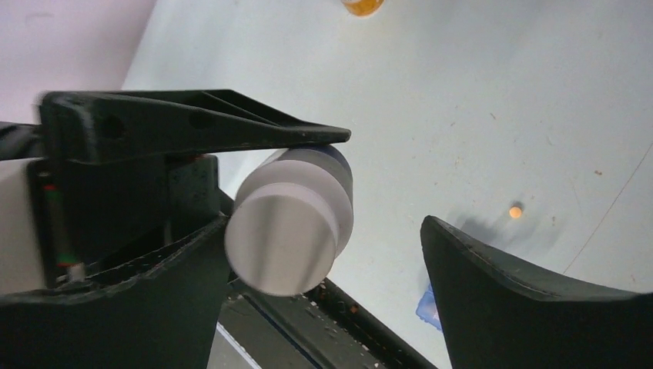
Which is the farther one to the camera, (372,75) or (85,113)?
(372,75)

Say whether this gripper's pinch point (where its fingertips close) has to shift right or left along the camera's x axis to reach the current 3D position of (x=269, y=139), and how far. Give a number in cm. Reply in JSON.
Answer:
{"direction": "left", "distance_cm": 2.6}

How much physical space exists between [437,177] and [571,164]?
0.378ft

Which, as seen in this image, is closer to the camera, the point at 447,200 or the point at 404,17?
the point at 447,200

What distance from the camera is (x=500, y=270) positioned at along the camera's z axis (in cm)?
8.6

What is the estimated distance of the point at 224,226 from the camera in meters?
0.132

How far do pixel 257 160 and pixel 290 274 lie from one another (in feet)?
1.160

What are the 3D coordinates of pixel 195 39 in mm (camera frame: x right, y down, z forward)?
(-203, -222, 499)

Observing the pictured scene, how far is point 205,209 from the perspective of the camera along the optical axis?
7.40 inches

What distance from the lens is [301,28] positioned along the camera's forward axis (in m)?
0.418

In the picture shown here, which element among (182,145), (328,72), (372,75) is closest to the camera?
(182,145)

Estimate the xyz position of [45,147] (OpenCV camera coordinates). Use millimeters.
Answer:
(-91, -12, 105)

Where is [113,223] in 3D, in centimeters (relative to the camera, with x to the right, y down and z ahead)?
(-8.2, 1.4, 12.5)

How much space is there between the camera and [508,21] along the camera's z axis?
0.317m

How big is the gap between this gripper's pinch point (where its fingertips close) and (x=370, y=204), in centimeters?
22.6

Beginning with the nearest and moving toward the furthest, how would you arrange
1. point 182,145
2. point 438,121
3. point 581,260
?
1. point 182,145
2. point 581,260
3. point 438,121

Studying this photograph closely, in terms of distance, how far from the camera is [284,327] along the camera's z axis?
41.1cm

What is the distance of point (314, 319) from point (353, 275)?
0.250ft

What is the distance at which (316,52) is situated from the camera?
1.337ft

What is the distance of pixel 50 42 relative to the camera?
0.501m

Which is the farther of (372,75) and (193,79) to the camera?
(193,79)

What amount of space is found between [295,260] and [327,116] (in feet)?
1.033

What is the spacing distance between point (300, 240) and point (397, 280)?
28.0cm

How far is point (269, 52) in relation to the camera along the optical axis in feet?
1.437

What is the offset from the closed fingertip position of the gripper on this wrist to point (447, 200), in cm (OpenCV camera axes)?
(12.0, -0.3, 18.6)

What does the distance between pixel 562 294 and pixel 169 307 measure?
92 millimetres

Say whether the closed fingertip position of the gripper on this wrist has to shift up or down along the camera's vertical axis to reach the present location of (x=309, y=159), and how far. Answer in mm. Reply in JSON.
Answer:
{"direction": "up", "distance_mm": 27}
